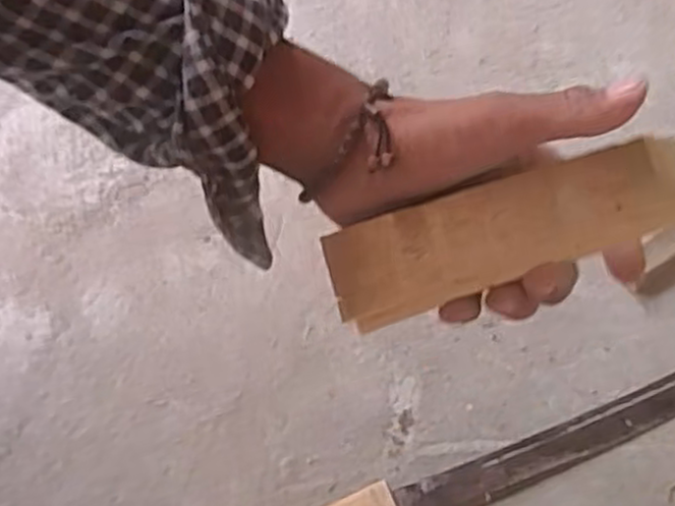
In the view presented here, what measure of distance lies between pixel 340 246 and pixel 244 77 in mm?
77

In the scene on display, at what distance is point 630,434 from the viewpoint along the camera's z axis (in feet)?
1.666

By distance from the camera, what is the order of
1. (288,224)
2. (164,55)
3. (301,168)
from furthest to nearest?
(288,224), (301,168), (164,55)

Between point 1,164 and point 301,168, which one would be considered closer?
point 301,168

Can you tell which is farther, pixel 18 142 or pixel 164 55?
pixel 18 142

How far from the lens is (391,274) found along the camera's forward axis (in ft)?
1.021

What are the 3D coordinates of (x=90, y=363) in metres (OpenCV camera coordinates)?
(-0.175, 0.080, 0.587)

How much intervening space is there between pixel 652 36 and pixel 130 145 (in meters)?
0.470

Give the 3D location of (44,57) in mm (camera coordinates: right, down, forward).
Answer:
(-100, -68, 286)

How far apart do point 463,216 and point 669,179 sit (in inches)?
3.20

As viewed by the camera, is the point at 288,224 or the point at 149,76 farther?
the point at 288,224

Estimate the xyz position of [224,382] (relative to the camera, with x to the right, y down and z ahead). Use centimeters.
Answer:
(-7.8, 9.2, 56.6)

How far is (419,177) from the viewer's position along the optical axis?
0.306 metres

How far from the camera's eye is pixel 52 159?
2.145 feet

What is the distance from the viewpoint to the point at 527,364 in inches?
21.07

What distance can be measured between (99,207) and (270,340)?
0.178 metres

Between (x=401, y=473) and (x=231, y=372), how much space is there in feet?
0.467

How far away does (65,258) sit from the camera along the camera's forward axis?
621mm

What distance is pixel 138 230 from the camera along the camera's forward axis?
0.621 meters

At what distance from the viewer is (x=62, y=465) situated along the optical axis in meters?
0.561

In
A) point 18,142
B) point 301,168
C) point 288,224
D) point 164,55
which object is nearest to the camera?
point 164,55

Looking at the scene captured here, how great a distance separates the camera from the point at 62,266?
24.39 inches

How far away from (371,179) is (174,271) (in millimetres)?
327
